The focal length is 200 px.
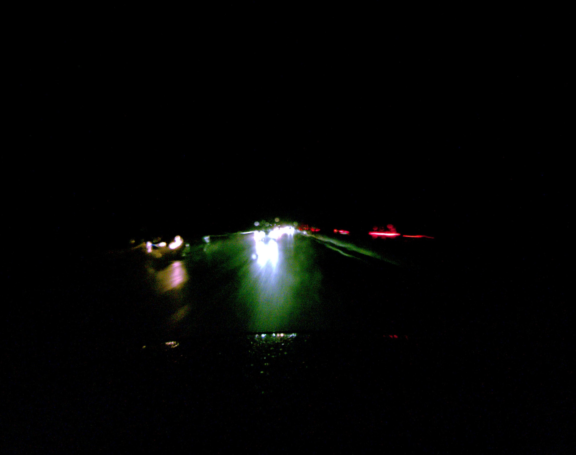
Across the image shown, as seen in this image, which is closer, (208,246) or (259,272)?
(259,272)

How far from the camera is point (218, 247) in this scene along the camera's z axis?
19.1m

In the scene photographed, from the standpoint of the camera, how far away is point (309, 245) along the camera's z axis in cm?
1838

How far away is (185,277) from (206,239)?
8.70 meters

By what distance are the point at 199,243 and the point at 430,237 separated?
19.1 metres

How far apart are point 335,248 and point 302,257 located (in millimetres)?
3739

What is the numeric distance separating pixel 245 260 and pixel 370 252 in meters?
6.30

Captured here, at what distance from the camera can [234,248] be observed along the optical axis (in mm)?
17335

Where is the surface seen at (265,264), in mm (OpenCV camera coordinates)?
(-1101, 1603, 9307)

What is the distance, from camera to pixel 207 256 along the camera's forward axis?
41.9 feet

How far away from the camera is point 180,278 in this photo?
7.34m

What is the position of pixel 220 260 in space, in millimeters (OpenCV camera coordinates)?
(-3748, 1695, 11044)

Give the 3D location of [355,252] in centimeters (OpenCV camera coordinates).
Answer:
(332, 115, 1003)

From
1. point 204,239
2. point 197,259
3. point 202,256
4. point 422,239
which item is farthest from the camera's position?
point 422,239

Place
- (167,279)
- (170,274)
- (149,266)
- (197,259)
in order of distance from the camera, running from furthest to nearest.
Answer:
(197,259)
(149,266)
(170,274)
(167,279)

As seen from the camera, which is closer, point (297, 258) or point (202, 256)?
point (297, 258)

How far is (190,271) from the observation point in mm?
8553

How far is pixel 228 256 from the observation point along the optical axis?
12490 mm

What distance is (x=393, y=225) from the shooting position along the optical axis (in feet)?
232

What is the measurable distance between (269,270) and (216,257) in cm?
579

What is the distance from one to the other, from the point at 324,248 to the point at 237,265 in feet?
25.8

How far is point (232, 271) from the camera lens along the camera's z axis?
822 cm

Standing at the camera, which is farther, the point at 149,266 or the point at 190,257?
the point at 190,257
